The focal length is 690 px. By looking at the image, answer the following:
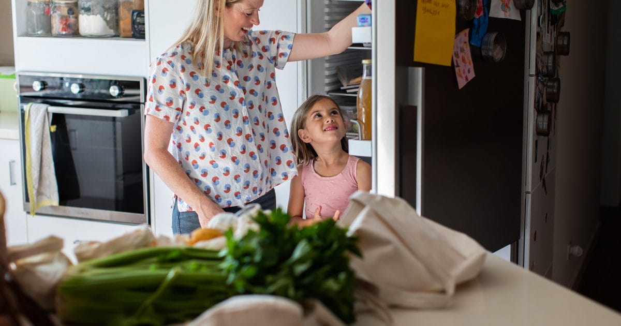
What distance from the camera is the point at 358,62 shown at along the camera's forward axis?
2.99m

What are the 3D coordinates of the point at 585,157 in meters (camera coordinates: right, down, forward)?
(1.73, -0.03, 4.36)

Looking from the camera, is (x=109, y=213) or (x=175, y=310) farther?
(x=109, y=213)

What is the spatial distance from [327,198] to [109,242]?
1412mm

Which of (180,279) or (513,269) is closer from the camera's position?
(180,279)

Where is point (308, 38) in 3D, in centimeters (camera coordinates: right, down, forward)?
(-1, -43, 235)

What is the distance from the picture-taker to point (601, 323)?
1013 millimetres

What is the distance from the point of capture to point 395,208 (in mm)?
1134

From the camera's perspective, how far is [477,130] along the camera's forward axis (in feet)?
7.11

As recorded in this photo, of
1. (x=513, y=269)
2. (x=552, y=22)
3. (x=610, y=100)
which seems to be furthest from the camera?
(x=610, y=100)

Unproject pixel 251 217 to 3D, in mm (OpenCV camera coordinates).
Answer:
(-91, 83, 1062)

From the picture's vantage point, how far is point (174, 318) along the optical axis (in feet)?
2.94

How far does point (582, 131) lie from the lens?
414cm

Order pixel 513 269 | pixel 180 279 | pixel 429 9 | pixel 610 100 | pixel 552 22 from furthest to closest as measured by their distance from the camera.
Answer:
pixel 610 100 > pixel 552 22 > pixel 429 9 > pixel 513 269 > pixel 180 279

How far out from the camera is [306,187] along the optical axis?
2434mm

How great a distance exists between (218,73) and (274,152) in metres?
0.34

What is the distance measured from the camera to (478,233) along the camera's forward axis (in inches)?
88.7

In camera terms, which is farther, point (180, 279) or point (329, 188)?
point (329, 188)

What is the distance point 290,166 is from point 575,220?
7.66ft

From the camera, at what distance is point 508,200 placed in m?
2.47

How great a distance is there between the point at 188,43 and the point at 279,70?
83 centimetres

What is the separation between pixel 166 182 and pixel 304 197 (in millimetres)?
575

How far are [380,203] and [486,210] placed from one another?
1.25 metres
